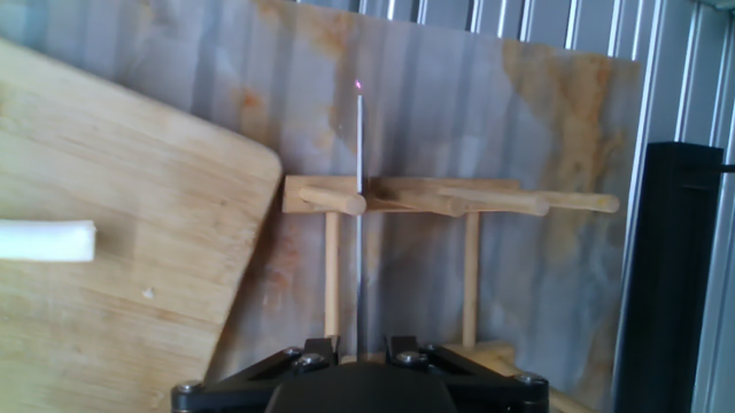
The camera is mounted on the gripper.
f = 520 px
Prompt: Could you estimate how far the spot at pixel (56, 178) is from the camera?
Response: 24.3 centimeters.

Prompt: please estimate depth for the spot at pixel (52, 127)
Response: 24.1 centimeters.

Prompt: Between the spot at pixel (671, 335) and the spot at pixel (309, 297), which is nearer the lens?
Response: The spot at pixel (309, 297).

